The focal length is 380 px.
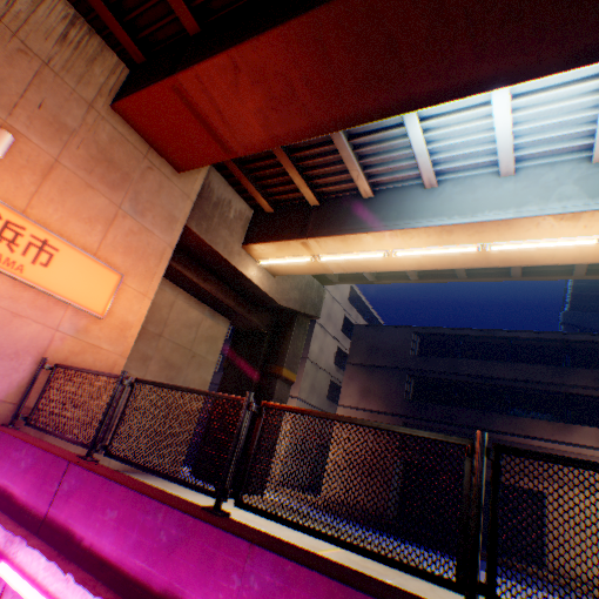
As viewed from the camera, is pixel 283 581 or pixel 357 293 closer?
pixel 283 581

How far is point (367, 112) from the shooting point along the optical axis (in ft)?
22.7

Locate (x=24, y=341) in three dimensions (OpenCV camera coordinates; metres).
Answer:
(-5.11, 0.77, 6.96)

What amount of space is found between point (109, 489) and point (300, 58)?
688 centimetres

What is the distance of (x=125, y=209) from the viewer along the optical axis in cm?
868

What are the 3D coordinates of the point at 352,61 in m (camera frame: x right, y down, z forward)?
(0.86, -3.86, 6.15)

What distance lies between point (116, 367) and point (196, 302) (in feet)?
19.8

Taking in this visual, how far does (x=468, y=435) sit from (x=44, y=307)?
850 inches

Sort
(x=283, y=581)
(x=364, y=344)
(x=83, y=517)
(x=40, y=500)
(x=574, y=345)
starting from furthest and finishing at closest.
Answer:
(x=364, y=344), (x=574, y=345), (x=40, y=500), (x=83, y=517), (x=283, y=581)

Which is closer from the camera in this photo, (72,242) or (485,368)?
(72,242)

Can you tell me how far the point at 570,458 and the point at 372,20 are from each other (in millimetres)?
6006

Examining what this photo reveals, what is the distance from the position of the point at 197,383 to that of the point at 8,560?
10.2m

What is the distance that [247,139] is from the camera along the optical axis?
27.1 ft

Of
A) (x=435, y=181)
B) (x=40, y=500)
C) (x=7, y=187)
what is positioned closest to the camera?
(x=40, y=500)

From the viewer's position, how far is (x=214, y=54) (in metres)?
6.77

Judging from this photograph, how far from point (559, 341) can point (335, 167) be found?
1843 centimetres

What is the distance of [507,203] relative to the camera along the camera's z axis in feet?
28.5

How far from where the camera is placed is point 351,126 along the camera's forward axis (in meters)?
7.29

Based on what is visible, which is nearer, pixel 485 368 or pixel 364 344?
pixel 485 368

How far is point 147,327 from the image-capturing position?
41.1 feet

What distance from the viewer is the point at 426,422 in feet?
73.5

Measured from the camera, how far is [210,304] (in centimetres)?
1462

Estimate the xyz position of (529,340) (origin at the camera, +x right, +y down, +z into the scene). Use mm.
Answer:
(13579, 2400, 22231)
